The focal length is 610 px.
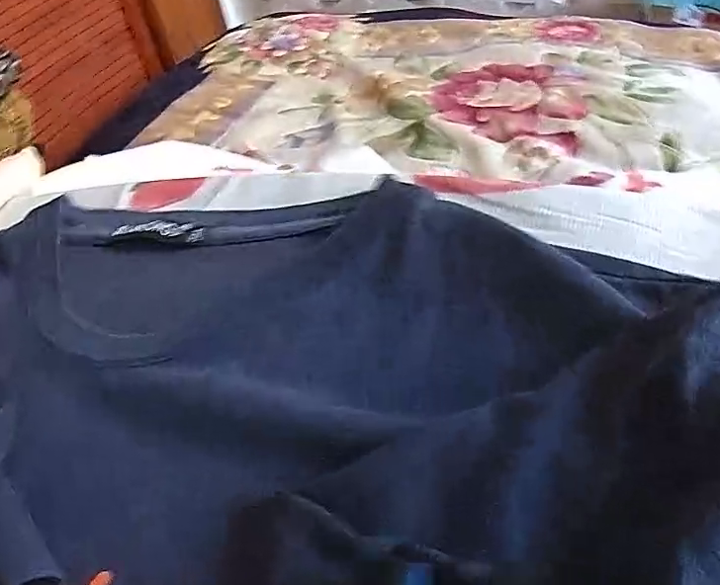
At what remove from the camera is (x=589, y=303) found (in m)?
0.165

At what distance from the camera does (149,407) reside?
17.9cm

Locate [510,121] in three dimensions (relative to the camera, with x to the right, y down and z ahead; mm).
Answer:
(200, -246, 838)

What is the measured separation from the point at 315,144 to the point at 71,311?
0.661 metres

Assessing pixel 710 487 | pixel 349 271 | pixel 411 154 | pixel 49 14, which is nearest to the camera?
pixel 710 487

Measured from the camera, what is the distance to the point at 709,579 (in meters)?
0.094

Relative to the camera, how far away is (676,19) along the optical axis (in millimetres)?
1346

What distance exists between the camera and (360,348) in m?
0.182

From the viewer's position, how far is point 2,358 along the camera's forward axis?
0.723ft

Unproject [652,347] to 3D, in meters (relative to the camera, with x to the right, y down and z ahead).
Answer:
(0.070, 0.011, 0.140)

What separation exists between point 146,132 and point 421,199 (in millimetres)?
922

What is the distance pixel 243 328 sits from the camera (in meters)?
0.198

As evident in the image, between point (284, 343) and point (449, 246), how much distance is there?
60 millimetres

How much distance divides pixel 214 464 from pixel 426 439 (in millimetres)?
58

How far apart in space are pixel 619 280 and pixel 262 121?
2.940 feet

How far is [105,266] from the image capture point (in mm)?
254

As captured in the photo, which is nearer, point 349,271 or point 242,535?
point 242,535

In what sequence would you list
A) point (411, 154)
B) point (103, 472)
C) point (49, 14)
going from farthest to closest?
point (49, 14) → point (411, 154) → point (103, 472)

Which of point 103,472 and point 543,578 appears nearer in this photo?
point 543,578

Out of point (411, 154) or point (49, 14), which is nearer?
point (411, 154)

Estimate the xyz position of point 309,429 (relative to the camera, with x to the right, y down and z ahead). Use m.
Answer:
(-0.013, 0.035, 0.158)

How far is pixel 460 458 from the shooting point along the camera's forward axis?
0.446 feet
